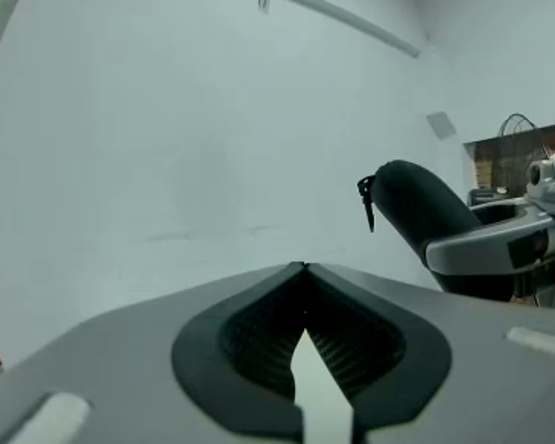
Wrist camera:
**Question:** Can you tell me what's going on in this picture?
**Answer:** A gripper's dark, ribbed fingers are seen up close in front of a mostly bare pale wall, with part of a black and silver robot arm off to the right.

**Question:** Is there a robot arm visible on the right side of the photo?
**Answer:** Yes, there is.

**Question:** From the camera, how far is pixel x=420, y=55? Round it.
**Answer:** 46 inches

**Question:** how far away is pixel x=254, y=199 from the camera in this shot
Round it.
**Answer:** 31 inches

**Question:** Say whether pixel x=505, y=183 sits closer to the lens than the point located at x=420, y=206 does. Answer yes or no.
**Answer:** no

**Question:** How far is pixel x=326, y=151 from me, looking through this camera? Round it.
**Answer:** 35 inches

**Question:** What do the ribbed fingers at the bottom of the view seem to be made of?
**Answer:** Black rubber or flexible plastic

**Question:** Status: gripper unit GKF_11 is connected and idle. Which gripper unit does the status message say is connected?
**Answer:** GKF_11

